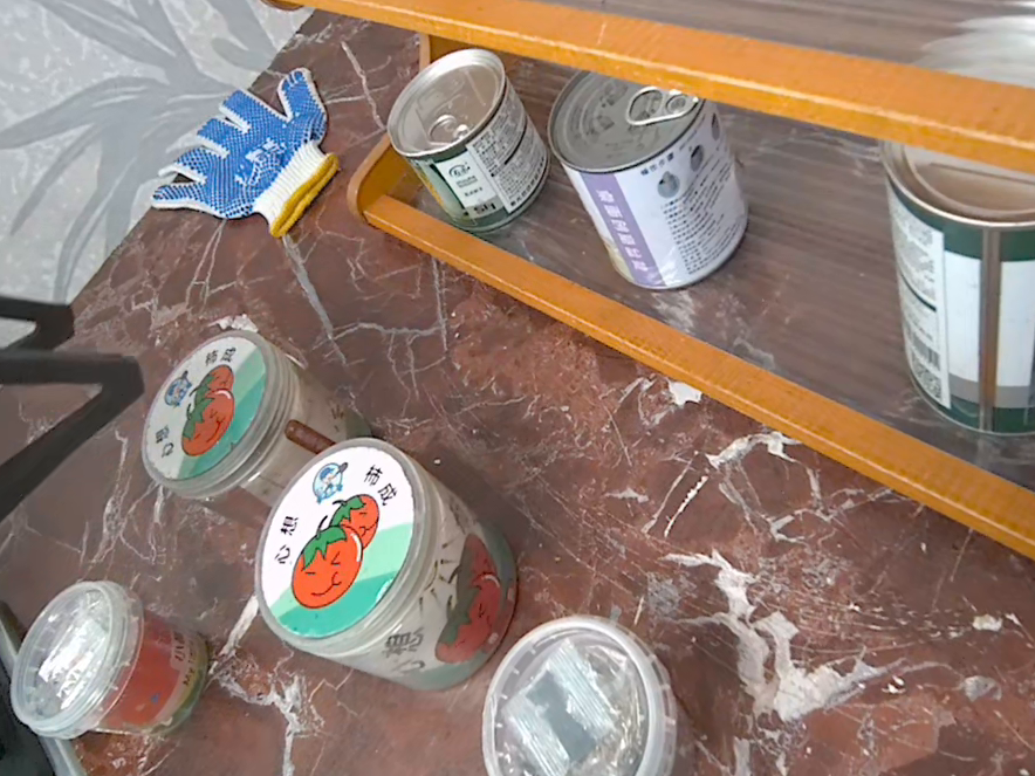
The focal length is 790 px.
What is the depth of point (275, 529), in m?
0.338
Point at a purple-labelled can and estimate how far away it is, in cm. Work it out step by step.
Pixel: (639, 143)
Endpoints: (585, 207), (720, 134)
Span in the image = √((720 - 585)² + (207 - 134)²) = 153 px
Physical span ≈ 6.7 cm
Distance from the camera = focal length × physical span / span in the image = 790 × 6.7 / 153 = 34.6 cm
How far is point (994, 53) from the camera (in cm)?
22.2
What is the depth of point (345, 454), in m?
0.341
